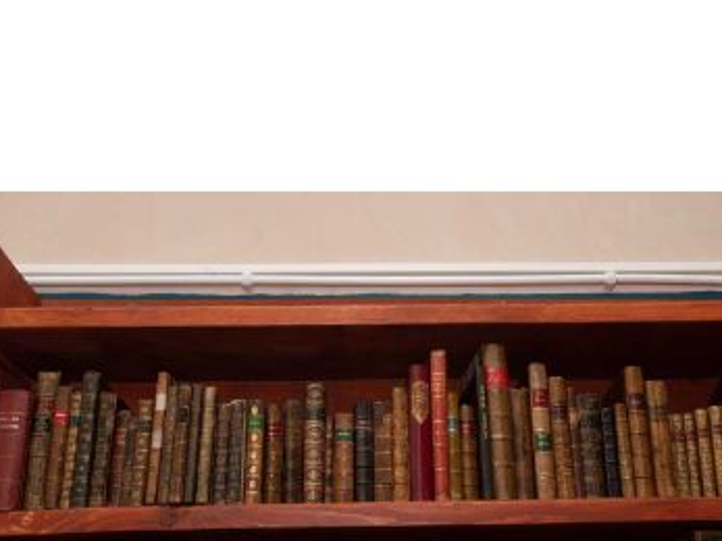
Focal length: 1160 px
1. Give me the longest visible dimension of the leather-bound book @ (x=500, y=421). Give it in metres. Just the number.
0.19
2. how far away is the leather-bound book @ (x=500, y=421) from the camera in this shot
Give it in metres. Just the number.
1.45
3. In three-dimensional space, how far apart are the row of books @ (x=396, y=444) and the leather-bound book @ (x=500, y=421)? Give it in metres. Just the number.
0.14
